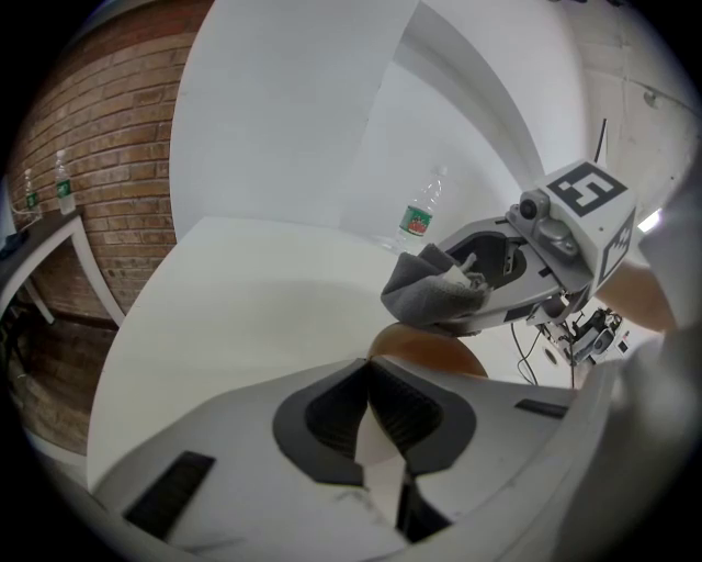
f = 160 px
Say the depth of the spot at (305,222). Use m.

0.374

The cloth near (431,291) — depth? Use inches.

4.1

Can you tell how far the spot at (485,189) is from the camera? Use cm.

69.6

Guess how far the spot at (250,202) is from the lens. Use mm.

301

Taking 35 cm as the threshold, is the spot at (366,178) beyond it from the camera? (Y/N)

Y.

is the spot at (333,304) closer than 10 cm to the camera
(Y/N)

N.

